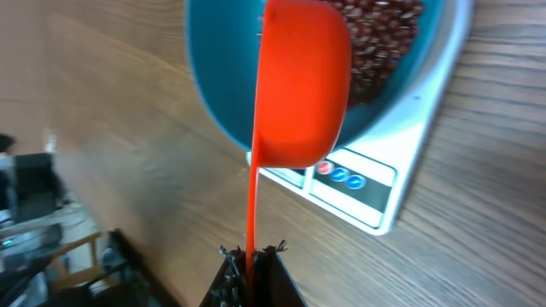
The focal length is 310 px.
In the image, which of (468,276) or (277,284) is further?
(468,276)

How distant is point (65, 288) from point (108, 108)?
0.306 metres

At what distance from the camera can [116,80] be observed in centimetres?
52.2

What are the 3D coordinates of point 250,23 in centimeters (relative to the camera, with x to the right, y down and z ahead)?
(-1.8, -10.2, 24.1)

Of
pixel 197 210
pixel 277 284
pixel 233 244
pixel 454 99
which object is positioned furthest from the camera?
pixel 197 210

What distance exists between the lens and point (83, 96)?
629mm

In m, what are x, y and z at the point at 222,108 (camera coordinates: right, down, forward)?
(-0.037, -0.032, 0.219)

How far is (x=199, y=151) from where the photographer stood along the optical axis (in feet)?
1.304

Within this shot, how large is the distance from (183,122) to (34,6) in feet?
1.939

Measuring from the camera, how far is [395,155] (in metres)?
0.217

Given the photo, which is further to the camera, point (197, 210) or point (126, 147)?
point (126, 147)

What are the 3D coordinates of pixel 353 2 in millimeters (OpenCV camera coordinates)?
(49, -92, 190)

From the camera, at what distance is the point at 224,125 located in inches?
8.22

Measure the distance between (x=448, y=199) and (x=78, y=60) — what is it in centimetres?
69.8

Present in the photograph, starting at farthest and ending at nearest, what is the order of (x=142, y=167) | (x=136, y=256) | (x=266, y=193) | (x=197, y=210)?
(x=136, y=256)
(x=142, y=167)
(x=197, y=210)
(x=266, y=193)

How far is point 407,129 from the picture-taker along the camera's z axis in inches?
8.22

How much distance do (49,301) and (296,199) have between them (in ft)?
1.273

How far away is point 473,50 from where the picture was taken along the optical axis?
0.198m

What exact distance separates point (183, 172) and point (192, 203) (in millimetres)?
46

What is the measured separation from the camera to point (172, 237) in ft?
1.553

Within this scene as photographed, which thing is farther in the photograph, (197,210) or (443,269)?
(197,210)

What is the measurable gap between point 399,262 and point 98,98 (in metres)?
0.582

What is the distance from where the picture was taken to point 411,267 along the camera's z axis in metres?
0.243
